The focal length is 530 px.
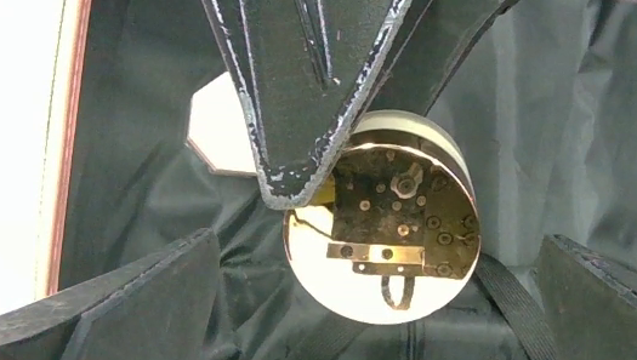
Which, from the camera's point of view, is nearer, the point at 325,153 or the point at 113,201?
the point at 325,153

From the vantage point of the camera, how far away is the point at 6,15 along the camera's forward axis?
401 mm

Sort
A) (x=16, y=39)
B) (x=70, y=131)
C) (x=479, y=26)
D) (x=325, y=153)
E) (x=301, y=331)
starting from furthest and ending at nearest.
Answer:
(x=16, y=39)
(x=301, y=331)
(x=70, y=131)
(x=479, y=26)
(x=325, y=153)

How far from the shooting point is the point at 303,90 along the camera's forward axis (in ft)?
0.438

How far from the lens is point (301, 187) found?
5.46 inches

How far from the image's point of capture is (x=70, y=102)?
0.284m

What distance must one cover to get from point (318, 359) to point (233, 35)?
225mm

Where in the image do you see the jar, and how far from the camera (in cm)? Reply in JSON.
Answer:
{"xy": [386, 236], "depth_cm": 14.5}

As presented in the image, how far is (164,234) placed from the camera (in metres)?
0.349

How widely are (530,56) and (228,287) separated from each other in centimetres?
26.9

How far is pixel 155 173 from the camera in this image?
1.127 feet

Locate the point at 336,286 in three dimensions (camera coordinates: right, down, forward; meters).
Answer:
(0.006, 0.030, 0.151)

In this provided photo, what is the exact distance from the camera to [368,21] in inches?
4.86

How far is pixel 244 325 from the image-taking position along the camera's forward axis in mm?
351

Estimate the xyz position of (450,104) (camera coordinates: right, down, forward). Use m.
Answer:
(0.098, -0.056, 0.381)

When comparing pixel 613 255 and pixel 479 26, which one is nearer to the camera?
pixel 479 26

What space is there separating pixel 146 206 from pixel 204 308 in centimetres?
21.1

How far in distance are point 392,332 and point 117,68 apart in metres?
0.224
